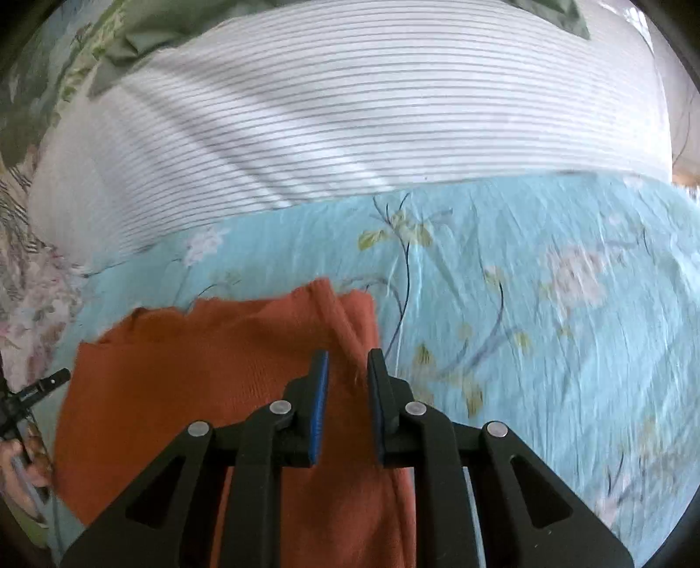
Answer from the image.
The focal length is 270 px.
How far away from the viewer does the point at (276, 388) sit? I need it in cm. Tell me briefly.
The camera sees the point at (276, 388) at a depth of 17 centimetres.
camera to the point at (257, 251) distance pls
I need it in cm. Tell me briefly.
The point at (257, 251) sits 29 centimetres from the camera.
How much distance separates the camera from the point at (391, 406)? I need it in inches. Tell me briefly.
The range from the camera to the point at (391, 406) is 3 inches.
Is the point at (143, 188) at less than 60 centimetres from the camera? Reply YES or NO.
YES.
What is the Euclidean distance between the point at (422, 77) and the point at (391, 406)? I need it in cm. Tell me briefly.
A string stretched from the point at (422, 77) to the point at (391, 406) would measure 30 centimetres.
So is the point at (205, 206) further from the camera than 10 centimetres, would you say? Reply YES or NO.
YES.
